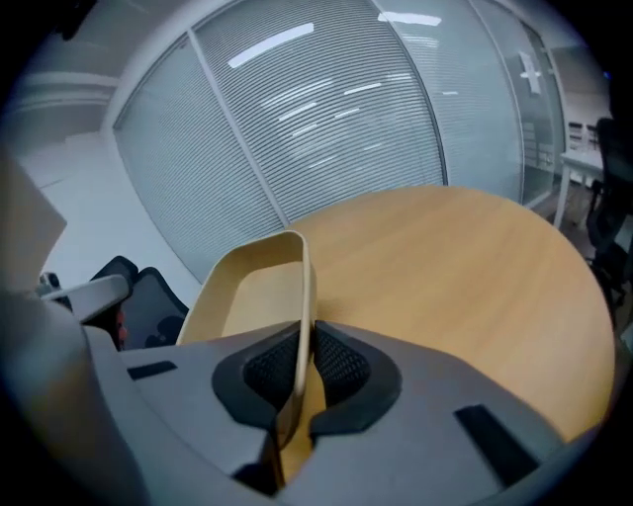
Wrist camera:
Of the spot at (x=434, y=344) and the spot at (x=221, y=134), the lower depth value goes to the spot at (x=434, y=344).
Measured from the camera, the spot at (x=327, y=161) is 29 in away.
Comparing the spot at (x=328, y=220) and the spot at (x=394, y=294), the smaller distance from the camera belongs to the spot at (x=394, y=294).
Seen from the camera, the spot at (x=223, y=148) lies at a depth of 27 in.
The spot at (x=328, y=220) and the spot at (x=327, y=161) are 16 in apart.
